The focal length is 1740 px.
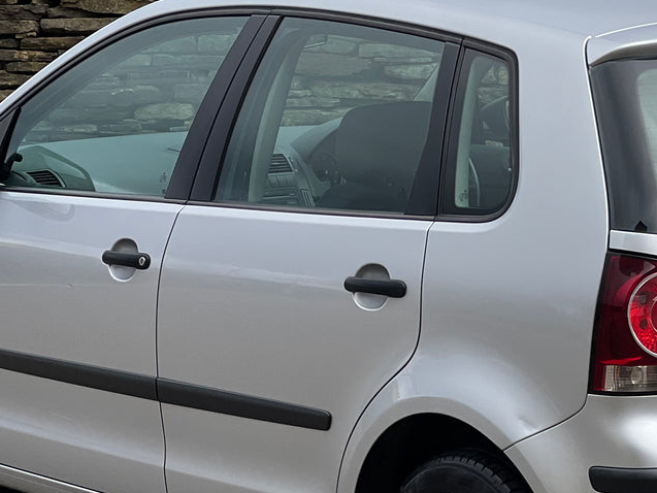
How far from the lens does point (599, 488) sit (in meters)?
3.25

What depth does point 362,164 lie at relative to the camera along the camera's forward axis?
395 cm

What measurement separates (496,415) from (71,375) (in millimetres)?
1506

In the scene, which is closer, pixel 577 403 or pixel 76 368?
pixel 577 403

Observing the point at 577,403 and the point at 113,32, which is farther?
the point at 113,32

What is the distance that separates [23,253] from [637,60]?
194cm

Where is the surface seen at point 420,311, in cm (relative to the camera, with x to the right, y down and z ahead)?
(19, 14, 362)

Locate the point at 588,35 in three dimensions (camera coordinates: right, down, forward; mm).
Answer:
(536, -436, 3561)

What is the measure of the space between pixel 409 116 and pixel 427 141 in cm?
11

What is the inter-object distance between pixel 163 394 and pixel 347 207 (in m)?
0.71

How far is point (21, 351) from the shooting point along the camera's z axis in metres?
4.74

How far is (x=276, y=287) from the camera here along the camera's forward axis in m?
3.95

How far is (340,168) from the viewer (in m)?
4.01

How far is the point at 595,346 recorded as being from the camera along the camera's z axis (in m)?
3.25

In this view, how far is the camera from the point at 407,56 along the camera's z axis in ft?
13.1

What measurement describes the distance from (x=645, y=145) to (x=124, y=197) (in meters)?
1.63

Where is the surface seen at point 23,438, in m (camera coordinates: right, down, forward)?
(-0.82, 0.52, 4.80)

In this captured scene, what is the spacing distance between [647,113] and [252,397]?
46.4 inches

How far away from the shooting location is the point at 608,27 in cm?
359

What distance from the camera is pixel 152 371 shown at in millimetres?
4298
